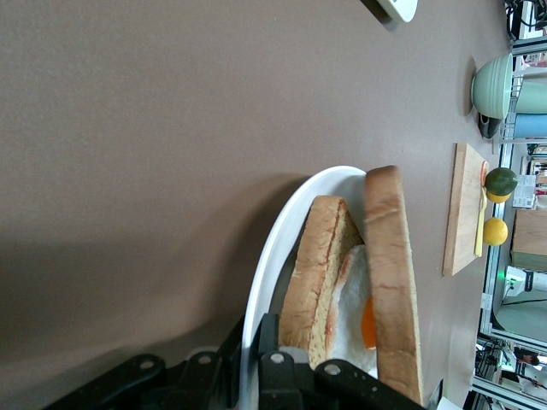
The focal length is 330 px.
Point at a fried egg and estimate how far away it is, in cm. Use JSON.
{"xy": [350, 325], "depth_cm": 19.6}
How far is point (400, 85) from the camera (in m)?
0.333
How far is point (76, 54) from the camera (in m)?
0.106
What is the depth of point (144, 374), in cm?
10.6
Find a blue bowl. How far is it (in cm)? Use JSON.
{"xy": [491, 84], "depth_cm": 59.8}
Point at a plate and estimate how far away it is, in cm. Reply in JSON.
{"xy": [343, 181], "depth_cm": 19.8}
